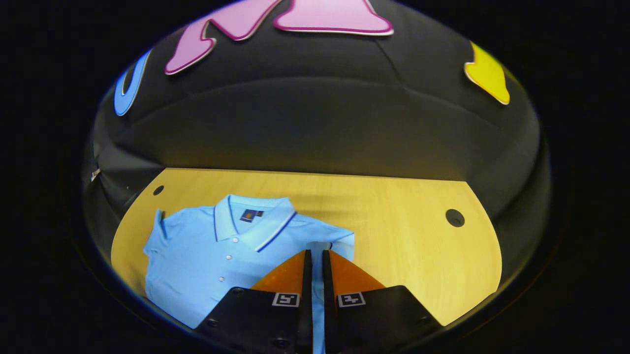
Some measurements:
Q: Along the viewing direction, how far away is pixel column 358, row 279? Measure in cm. Tell me briefly.
A: Looks like 8.0 cm.
Q: Which of the two, pixel column 368, row 89 or pixel column 359, row 128, is further from the camera? Tell me briefly.
A: Pixel column 359, row 128 is further away.
Q: Which one's nearer, pixel column 322, row 107 or pixel column 305, row 141? Tell me briefly.
A: Going with pixel column 322, row 107.
Q: camera to pixel column 326, row 150 distance pls
Measure in cm. Tell me briefly.
A: About 28.8 cm from the camera.
